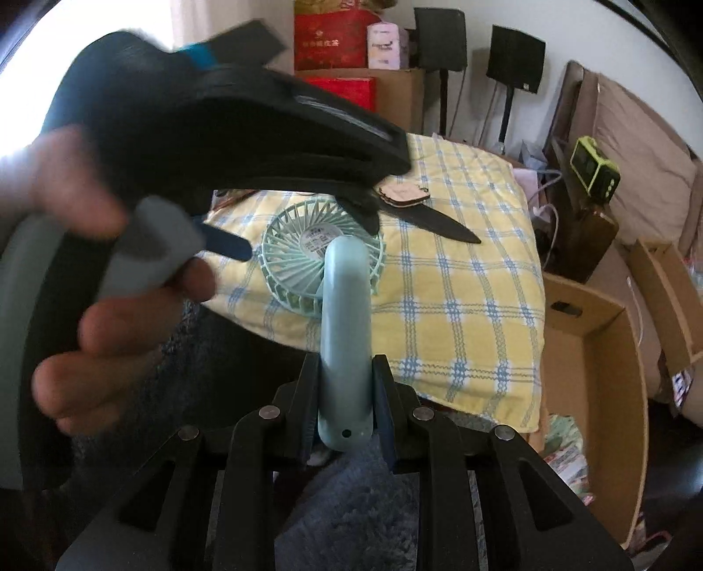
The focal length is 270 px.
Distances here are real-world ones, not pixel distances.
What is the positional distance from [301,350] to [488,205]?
0.791 feet

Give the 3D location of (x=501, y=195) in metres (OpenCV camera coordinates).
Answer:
(0.184, -0.113, 0.266)

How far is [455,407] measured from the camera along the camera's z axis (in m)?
0.143

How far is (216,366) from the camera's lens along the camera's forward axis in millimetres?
156

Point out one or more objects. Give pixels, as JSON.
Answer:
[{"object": "open cardboard box", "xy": [589, 374]}]

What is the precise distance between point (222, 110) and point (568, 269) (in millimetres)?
565

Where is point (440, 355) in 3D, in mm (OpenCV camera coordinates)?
(54, 36, 144)

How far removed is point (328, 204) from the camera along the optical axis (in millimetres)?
178

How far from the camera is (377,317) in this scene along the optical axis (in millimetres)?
165

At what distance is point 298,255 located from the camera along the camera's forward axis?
16.4 cm

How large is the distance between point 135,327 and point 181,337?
0.109 m

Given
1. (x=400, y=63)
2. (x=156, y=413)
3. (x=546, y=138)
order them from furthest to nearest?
(x=546, y=138), (x=400, y=63), (x=156, y=413)

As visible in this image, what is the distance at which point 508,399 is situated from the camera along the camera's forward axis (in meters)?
0.131

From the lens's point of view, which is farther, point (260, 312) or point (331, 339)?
point (260, 312)

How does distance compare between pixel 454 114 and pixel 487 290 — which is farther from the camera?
pixel 454 114

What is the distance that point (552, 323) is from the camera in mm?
365

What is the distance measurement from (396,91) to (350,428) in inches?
31.92

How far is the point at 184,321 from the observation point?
16.4 cm
